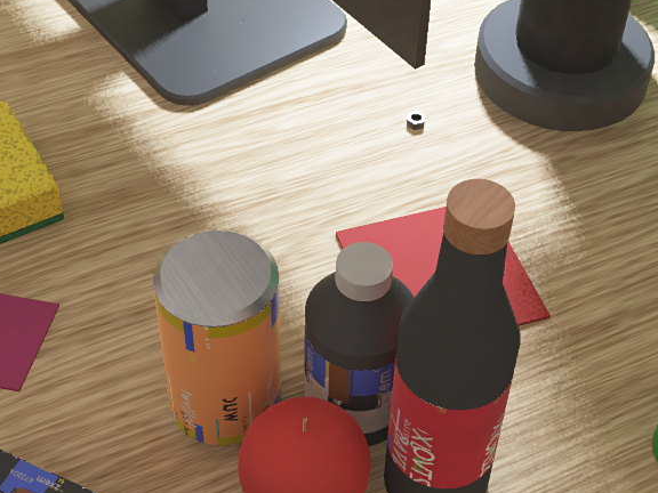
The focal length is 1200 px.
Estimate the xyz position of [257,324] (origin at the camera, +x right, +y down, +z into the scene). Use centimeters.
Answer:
(-3.7, 4.1, 62.9)

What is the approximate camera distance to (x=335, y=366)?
2.136 ft

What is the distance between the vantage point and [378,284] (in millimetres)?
621

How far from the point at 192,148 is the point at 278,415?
11.19 inches

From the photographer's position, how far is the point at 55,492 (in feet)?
2.121

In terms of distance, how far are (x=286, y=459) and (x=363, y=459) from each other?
0.044m

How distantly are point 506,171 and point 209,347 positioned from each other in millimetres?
317

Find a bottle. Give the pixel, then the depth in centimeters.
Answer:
(355,337), 63.6 centimeters

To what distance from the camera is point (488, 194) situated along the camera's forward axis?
1.719ft

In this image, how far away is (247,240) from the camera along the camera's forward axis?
2.129 ft

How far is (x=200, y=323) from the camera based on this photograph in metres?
0.615

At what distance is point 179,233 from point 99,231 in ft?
0.176

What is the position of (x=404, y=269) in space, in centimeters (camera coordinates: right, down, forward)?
(5.0, 1.5, 79.3)

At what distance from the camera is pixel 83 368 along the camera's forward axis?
74.0 cm

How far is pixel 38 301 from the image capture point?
77.1cm
